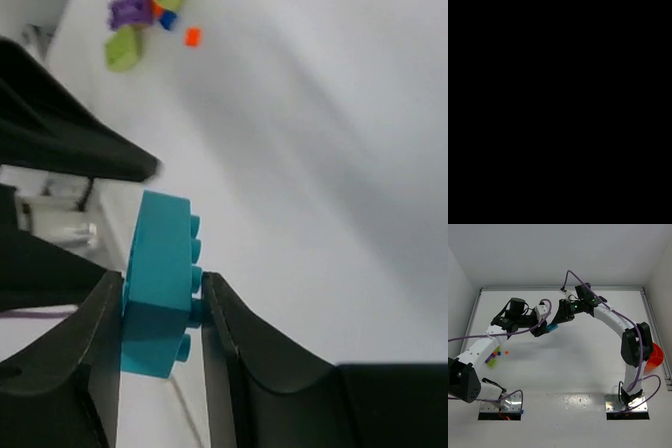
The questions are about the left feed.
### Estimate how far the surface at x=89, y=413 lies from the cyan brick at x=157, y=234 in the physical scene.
Approximately 89 mm

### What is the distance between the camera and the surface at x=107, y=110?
Approximately 537 mm

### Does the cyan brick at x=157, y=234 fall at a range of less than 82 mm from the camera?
No

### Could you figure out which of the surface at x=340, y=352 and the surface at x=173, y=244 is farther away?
The surface at x=340, y=352

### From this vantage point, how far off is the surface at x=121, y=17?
Approximately 475 mm

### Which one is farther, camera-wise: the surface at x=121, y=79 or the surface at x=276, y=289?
The surface at x=121, y=79

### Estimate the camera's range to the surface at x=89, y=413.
Approximately 72 mm

